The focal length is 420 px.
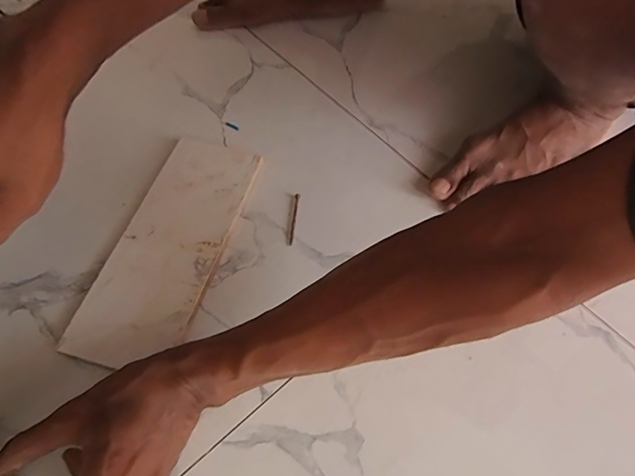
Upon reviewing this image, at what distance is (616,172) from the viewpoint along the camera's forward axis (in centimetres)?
16.9

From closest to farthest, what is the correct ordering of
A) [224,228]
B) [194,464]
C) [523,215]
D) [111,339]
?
[523,215]
[194,464]
[111,339]
[224,228]

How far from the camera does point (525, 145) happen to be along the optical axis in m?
0.40

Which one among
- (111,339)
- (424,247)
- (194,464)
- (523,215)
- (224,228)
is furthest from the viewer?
(224,228)

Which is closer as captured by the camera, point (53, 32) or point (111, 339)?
point (53, 32)

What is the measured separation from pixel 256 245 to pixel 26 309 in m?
0.20

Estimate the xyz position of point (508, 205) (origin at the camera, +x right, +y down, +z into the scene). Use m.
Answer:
(0.102, -0.017, 0.221)

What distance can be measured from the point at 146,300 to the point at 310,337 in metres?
0.17

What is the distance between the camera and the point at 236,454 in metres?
0.31

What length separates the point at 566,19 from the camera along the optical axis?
6.77 inches

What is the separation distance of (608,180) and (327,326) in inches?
6.40

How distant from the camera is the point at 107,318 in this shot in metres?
0.35

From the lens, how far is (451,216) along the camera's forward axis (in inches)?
9.68

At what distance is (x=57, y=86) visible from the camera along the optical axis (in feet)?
0.82

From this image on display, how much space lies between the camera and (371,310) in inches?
9.61

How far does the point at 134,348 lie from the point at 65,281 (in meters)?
0.10

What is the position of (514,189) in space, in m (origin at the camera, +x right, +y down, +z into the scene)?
(0.108, -0.027, 0.227)

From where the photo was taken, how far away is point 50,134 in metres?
0.25

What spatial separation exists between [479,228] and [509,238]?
1.9cm

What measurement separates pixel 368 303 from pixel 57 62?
0.733ft

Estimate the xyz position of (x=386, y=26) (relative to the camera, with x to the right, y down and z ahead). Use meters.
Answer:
(0.102, -0.311, 0.617)

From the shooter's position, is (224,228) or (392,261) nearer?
(392,261)

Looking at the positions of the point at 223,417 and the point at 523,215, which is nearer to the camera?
the point at 523,215
